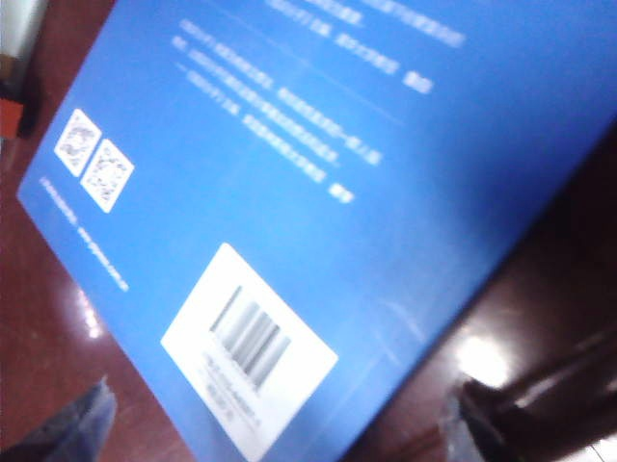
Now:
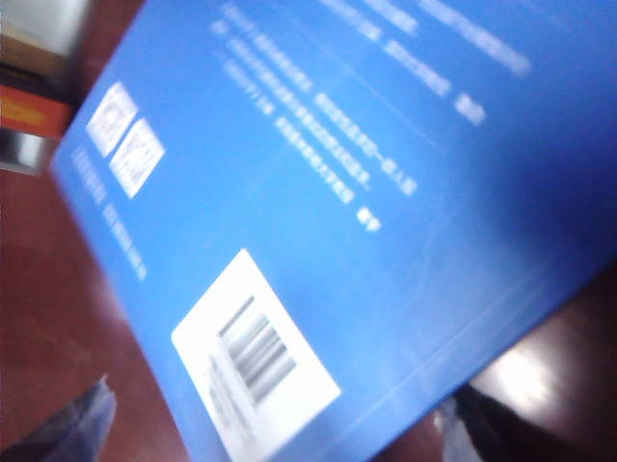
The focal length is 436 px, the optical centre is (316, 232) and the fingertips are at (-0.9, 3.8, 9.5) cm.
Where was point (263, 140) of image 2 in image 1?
[232, 138]
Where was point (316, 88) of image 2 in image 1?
[277, 84]
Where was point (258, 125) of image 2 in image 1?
[225, 126]
